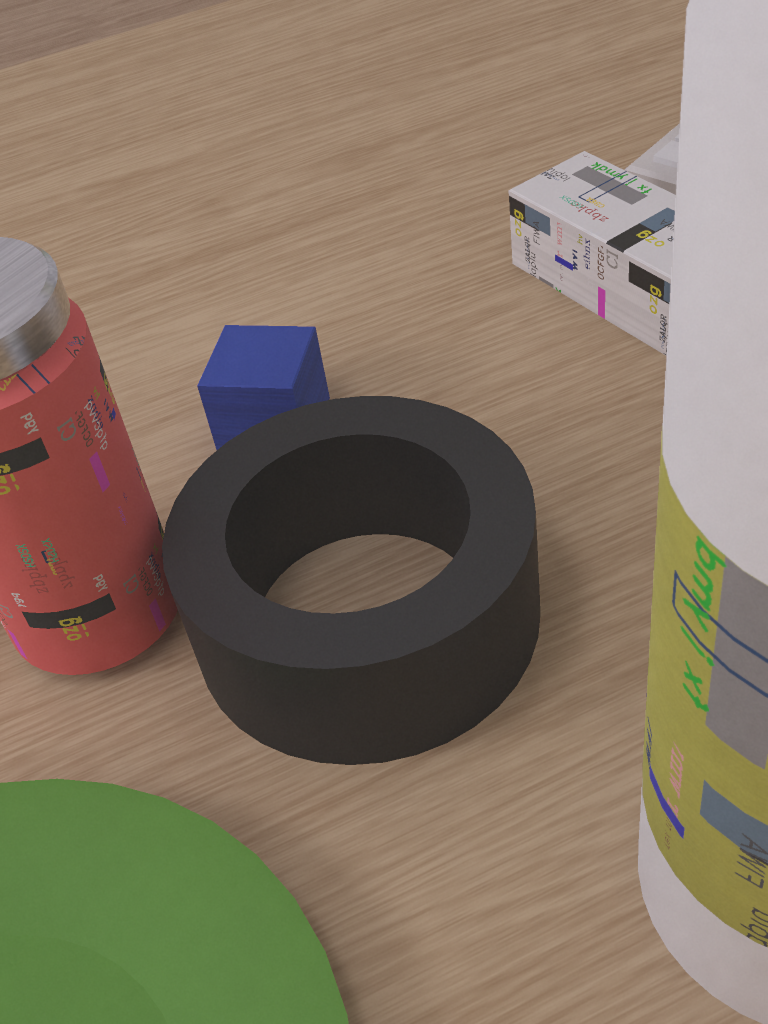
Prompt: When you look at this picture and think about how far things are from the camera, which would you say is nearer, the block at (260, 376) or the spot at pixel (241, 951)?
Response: The spot at pixel (241, 951) is nearer the lens.

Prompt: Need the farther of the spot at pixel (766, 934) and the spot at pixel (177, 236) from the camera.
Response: The spot at pixel (177, 236), by depth.

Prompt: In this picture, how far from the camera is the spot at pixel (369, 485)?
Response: Roughly 16.1 inches from the viewpoint.

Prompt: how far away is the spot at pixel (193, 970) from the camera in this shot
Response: Estimated at 12.2 inches.

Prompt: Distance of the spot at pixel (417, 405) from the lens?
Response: Around 15.7 inches.

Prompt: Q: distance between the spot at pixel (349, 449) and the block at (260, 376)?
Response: Best guess: 2.4 inches.

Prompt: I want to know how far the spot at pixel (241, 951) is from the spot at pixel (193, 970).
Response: Around 0.5 inches, point to point.

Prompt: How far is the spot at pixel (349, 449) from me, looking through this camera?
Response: I'd estimate 15.6 inches.

